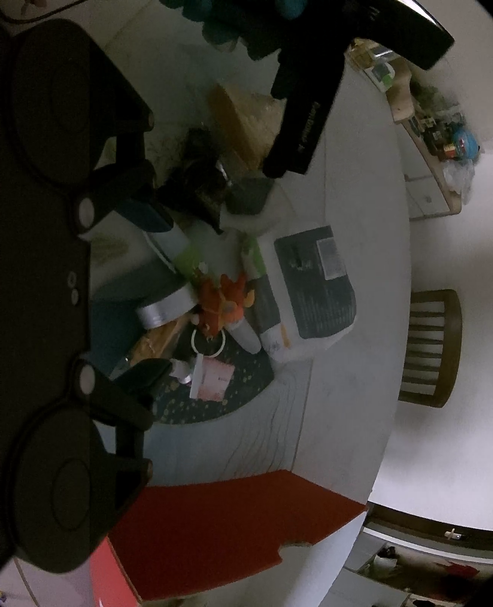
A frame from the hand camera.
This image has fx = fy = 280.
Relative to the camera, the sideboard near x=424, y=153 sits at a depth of 26 inches.
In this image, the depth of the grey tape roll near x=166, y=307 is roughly 6 inches.
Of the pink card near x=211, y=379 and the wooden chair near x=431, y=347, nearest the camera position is the pink card.
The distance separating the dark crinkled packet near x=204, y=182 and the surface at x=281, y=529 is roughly 10 inches.
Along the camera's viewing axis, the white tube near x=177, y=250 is 7 inches out.
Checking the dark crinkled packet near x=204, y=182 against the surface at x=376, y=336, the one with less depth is the dark crinkled packet near x=204, y=182.
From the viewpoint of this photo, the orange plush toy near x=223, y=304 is 7 inches away.
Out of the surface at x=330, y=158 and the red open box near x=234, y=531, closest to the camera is the red open box near x=234, y=531.
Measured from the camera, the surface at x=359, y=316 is 14 inches away.
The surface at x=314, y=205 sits 12 inches from the camera.
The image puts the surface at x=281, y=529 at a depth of 6 inches.
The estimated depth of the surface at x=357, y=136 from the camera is 15 inches.
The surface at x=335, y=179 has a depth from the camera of 13 inches.
